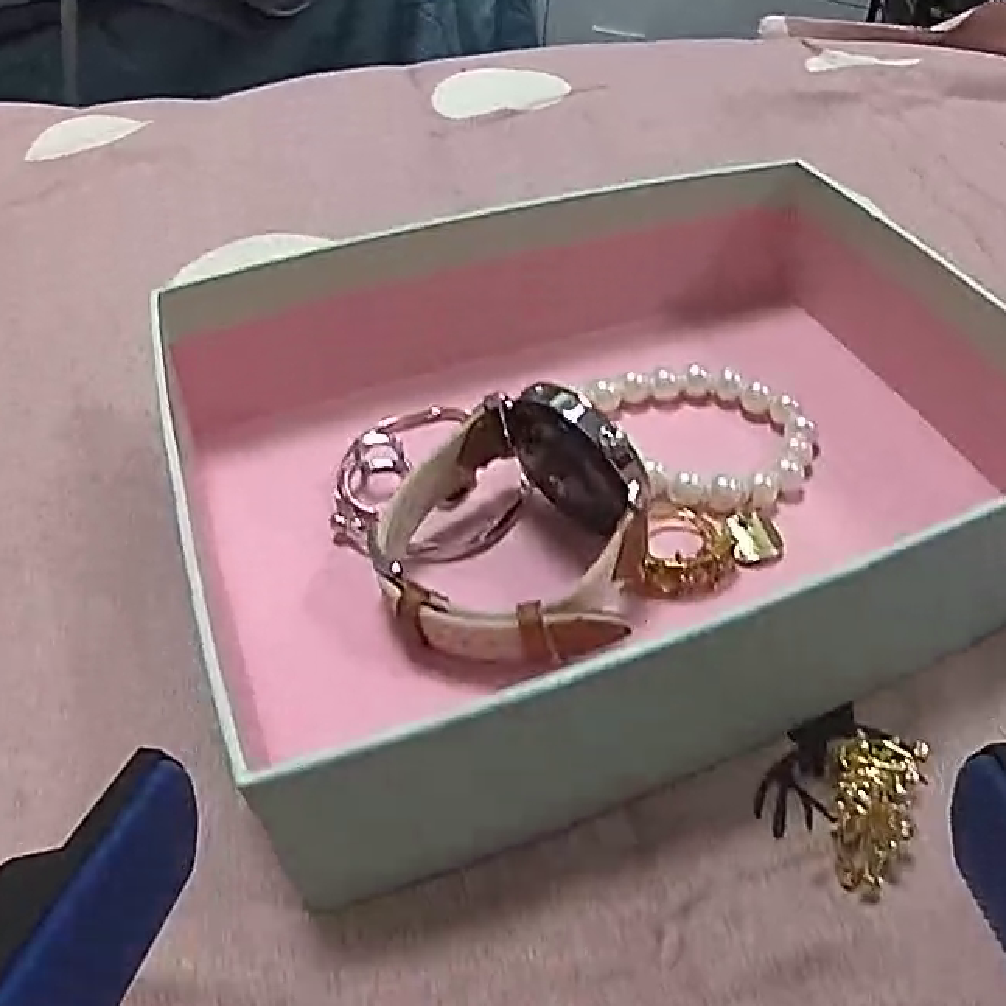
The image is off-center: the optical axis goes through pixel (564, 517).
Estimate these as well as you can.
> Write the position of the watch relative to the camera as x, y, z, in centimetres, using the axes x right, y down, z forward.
[0.1, -0.5, 20.7]
